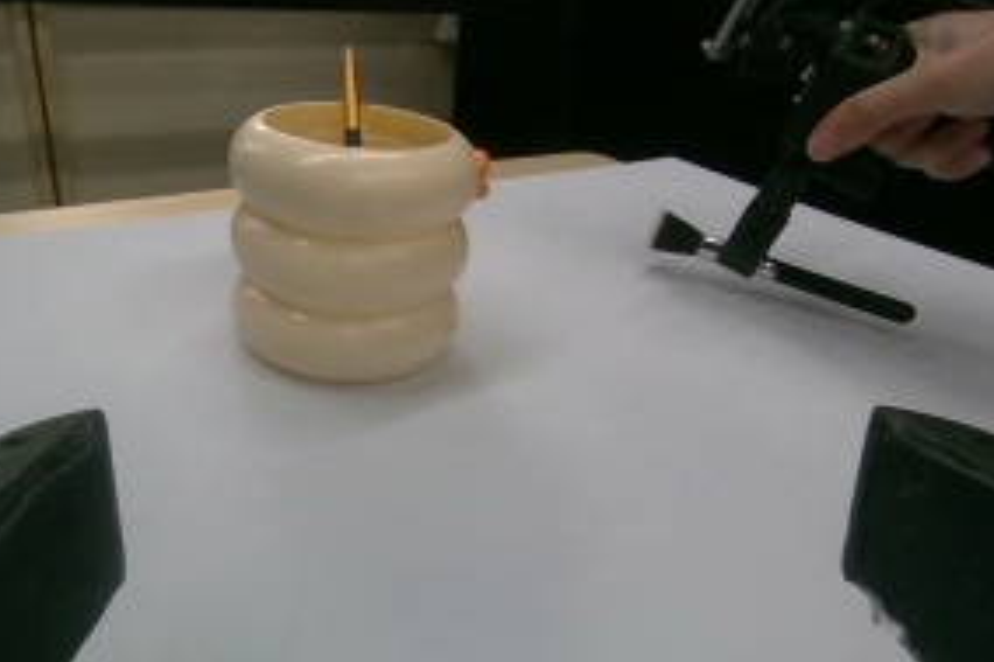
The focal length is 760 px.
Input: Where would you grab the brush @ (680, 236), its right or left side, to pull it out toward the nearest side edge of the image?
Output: right
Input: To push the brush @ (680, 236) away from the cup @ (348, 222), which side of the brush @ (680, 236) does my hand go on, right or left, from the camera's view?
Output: left
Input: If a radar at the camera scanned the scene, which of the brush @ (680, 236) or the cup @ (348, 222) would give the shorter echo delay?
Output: the cup
